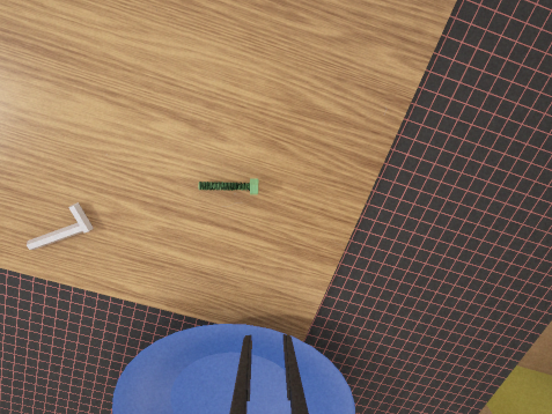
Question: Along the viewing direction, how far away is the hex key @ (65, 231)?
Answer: 23.5 centimeters

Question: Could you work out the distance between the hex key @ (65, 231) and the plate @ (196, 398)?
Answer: 17.4 centimeters

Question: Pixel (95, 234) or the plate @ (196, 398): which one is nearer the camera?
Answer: pixel (95, 234)

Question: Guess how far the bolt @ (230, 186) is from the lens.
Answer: 22.7 centimeters

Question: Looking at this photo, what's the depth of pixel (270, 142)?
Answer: 22.5 centimeters

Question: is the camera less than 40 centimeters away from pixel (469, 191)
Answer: yes

